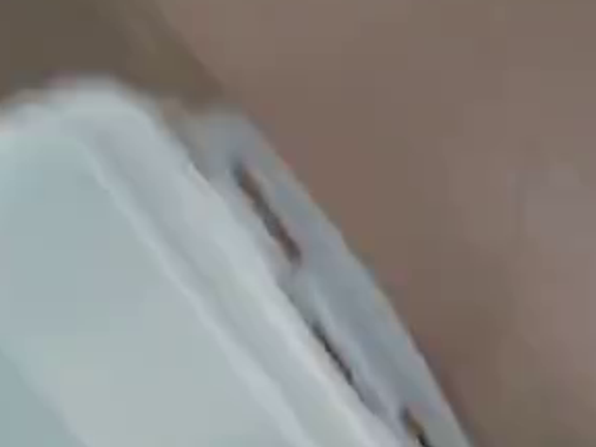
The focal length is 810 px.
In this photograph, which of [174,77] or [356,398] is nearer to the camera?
[356,398]

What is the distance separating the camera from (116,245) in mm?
246

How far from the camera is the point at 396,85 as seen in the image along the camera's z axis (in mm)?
351

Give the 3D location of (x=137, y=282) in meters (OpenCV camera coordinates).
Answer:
(-0.049, 0.019, 0.259)

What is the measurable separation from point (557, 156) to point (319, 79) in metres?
0.112

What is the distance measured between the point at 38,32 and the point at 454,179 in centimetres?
18.8

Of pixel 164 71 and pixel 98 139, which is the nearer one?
pixel 98 139

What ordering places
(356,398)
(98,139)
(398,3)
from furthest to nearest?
(398,3), (356,398), (98,139)

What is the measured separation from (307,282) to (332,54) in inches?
4.63

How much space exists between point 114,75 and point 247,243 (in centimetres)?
13.9

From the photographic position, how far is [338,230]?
367mm

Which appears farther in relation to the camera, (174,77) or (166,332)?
(174,77)

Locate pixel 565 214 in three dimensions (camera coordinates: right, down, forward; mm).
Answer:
(124, -4, 359)

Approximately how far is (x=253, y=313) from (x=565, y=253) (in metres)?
0.179

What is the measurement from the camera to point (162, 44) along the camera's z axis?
354 mm

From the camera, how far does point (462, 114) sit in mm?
352

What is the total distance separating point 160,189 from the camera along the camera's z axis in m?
0.243

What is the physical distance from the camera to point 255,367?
0.268 meters

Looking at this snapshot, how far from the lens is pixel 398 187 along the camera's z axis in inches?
14.20

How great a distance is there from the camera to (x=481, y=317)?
372 mm

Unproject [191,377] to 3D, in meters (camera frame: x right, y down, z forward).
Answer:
(-0.037, 0.056, 0.295)

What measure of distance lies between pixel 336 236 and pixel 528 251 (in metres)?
0.090

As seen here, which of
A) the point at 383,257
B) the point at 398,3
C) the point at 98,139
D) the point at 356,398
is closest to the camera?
the point at 98,139
